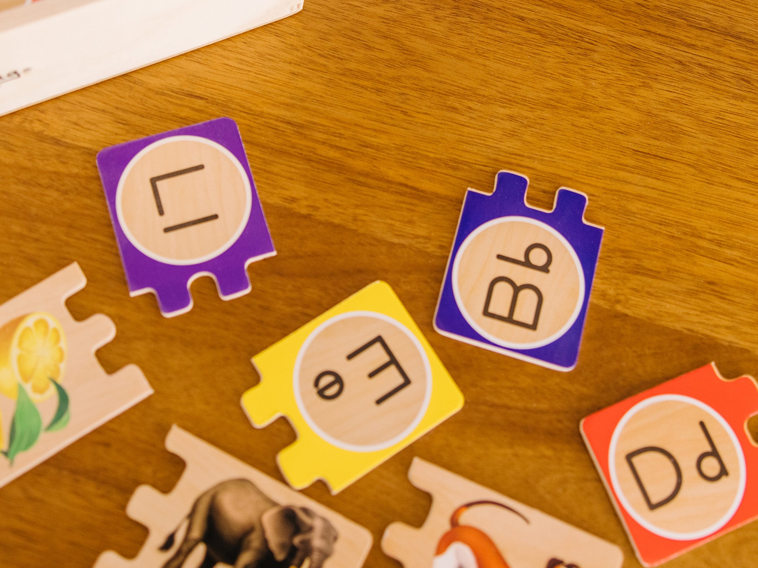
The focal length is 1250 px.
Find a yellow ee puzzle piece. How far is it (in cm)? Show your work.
Position in the image: (351, 389)
Endpoints: (278, 455), (423, 338)
Span in pixels = √((423 − 278)² + (455 − 338)²) = 186 px
Physical span ≈ 6.1 cm
Depth = focal length × physical span ÷ span in pixels = 1250 × 6.1 ÷ 186 = 41.0 cm
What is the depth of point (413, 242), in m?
0.433
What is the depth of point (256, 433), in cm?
40.5
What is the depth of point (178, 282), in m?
0.418
